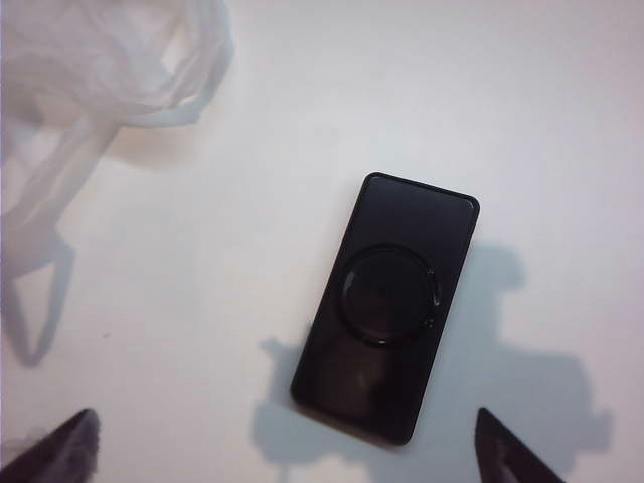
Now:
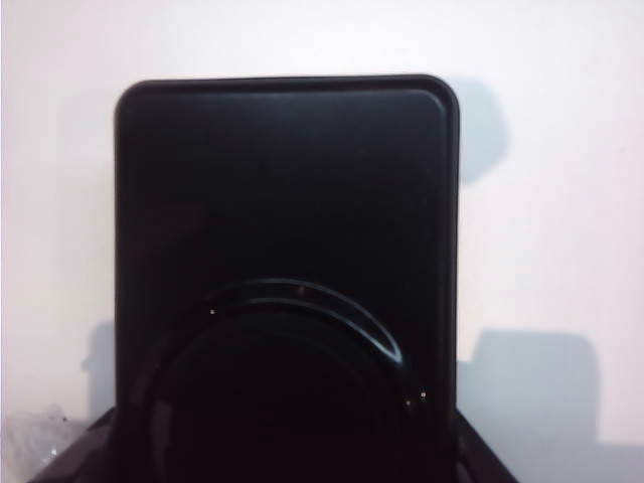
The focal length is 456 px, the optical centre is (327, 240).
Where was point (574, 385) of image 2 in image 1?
[503, 386]
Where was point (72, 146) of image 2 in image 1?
[304, 212]
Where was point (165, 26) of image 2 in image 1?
[359, 175]
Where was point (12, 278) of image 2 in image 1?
[258, 260]
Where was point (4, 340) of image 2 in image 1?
[244, 287]
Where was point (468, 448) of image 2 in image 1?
on the gripper
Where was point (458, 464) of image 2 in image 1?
on the gripper
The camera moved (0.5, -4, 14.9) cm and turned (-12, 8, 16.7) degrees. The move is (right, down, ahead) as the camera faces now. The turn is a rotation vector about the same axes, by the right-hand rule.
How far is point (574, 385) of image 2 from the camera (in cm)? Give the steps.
In image 1: (503, 386)
Lens distortion: small
With the camera's turn undone = (503, 386) rotated by (12, -8, -16.7) degrees = (448, 240)
Shift in y = 240 - 385 = -145 px
Pixels from centre = 240 - 240 = 0 px
Depth = (focal length * move down - pixels from centre * move ahead) / shift = (456 * (-4) - 0 * 14.9) / (-145) = (-1824 - 0) / (-145) = -1824 / (-145) = 12.6 cm
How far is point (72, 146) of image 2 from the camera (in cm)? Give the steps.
In image 1: (304, 212)
Lens distortion: small
With the camera's turn undone = (304, 212) rotated by (12, -8, -16.7) degrees = (216, 131)
Shift in x = 216 - 72 = 144 px
Pixels from centre = 216 - 327 = -111 px
Depth = (focal length * move right - pixels from centre * move ahead) / shift = (456 * 0.5 - (-111) * 14.9) / 144 = (228 - (-1653.9)) / 144 = 1881.9 / 144 = 13.1 cm
